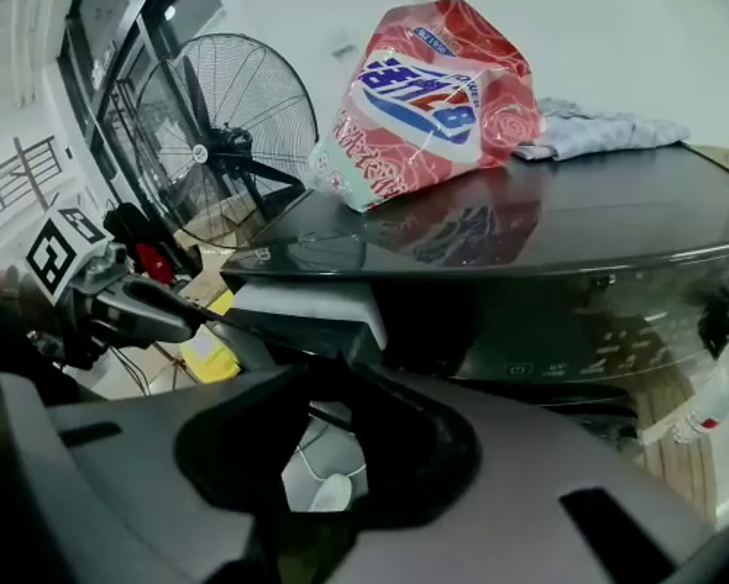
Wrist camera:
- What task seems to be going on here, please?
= A gripper seems to be working near a shiny black surface with a bag on it.
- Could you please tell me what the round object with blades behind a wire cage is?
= A large fan
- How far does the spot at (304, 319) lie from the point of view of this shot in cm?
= 16
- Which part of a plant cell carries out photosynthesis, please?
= The chloroplast
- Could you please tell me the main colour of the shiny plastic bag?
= The plastic bag is mainly red.
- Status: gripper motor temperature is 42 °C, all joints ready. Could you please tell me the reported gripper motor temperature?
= The gripper motor temperature is reported as 42 °C.
